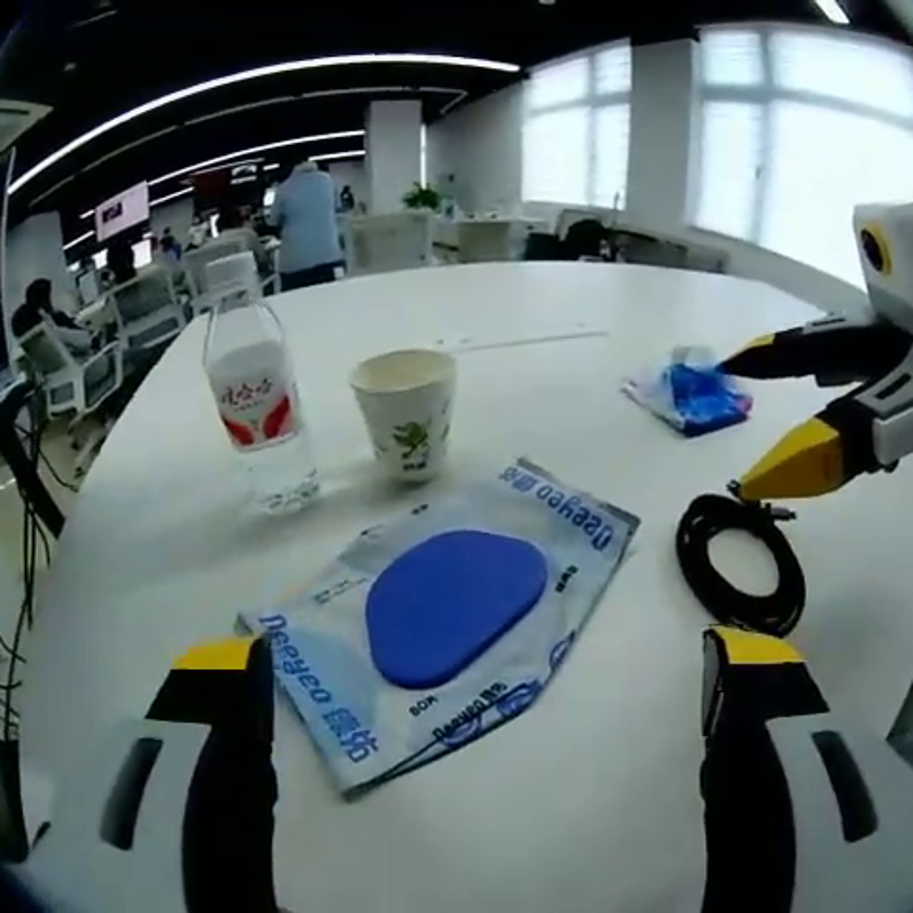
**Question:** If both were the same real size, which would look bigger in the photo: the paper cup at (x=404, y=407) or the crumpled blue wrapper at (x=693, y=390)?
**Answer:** the paper cup

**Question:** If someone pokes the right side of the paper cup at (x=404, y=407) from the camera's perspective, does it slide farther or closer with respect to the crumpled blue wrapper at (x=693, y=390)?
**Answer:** farther

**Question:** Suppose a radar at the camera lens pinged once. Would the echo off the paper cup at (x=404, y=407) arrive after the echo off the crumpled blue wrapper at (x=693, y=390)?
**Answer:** no

